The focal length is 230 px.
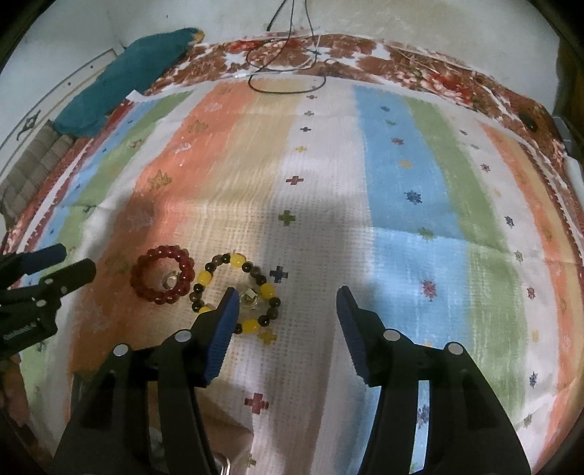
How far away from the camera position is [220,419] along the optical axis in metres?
0.13

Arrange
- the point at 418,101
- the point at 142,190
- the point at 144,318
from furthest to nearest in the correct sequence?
the point at 418,101 → the point at 142,190 → the point at 144,318

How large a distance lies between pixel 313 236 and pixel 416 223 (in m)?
0.11

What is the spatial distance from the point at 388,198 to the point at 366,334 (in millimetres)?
190

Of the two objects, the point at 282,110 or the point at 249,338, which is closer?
the point at 249,338

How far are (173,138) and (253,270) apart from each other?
0.29m

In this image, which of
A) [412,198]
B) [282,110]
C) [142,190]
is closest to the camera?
[412,198]

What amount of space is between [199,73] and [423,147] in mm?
640

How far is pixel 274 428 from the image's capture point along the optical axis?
12.7cm

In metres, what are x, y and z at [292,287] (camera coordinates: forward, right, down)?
(0.188, 0.001, 0.041)

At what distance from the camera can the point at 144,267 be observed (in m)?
0.20

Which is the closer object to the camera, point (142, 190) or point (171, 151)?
point (142, 190)

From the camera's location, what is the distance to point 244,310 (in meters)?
0.18

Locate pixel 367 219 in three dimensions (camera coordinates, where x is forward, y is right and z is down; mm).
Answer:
(216, 75, -20)

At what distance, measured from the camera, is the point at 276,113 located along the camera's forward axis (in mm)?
334

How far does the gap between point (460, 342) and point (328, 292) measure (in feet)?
0.46

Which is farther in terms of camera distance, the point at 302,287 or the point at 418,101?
the point at 418,101

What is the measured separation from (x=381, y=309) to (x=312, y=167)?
0.18 m

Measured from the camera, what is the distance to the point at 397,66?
0.46 meters

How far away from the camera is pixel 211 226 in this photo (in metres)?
0.22

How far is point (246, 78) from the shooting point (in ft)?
1.42

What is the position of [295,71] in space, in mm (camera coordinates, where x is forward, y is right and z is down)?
(450, 9, -420)

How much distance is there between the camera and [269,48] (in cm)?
52.8
